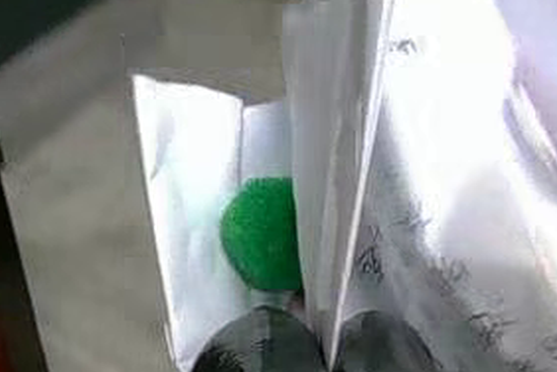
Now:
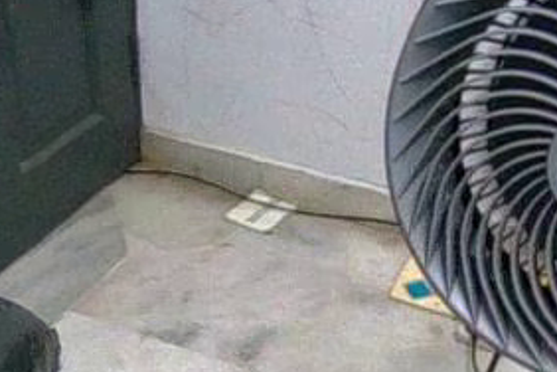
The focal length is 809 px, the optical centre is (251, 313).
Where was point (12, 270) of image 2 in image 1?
[40, 46]
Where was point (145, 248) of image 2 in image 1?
[185, 39]
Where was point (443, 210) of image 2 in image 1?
out of view
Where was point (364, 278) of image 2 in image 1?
hidden
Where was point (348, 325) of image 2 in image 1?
hidden
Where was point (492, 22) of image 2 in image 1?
out of view
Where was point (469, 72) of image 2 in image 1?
out of view
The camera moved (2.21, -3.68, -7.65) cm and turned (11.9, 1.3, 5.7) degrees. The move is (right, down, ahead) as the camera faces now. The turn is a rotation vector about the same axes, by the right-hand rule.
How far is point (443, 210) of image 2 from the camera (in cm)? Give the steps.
Same point in image 1: out of view, so can't triangulate
Depth ≈ 47.5 cm
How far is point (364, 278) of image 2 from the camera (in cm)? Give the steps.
Same point in image 1: hidden, so can't triangulate
Depth ≈ 141.8 cm
